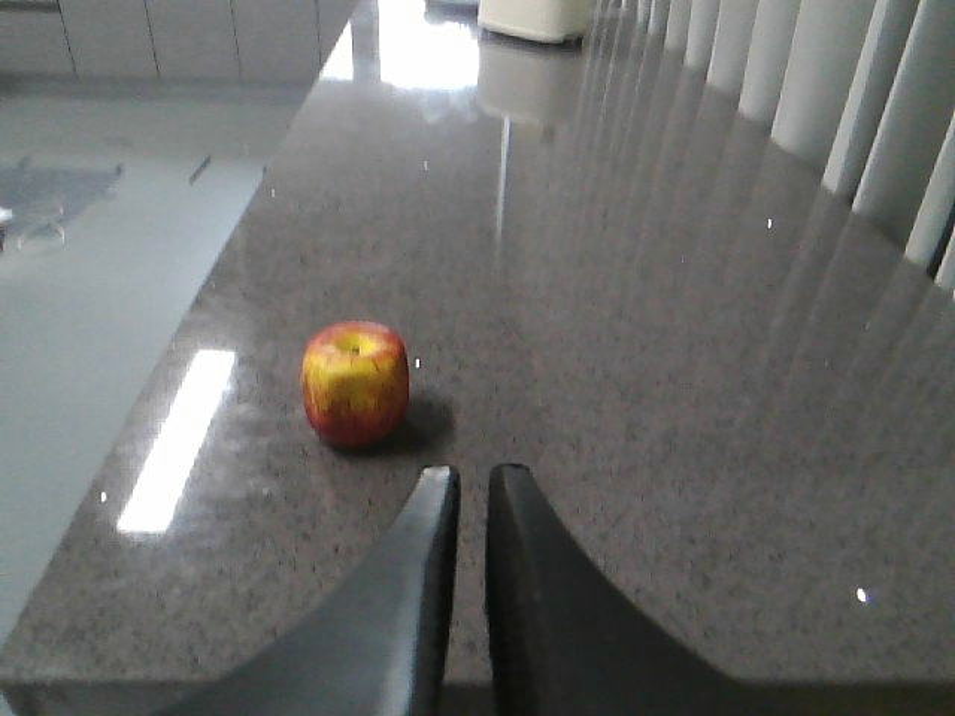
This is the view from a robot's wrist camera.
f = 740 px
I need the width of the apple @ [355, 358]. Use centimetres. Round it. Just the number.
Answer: 6
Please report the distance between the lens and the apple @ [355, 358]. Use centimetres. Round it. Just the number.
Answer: 44
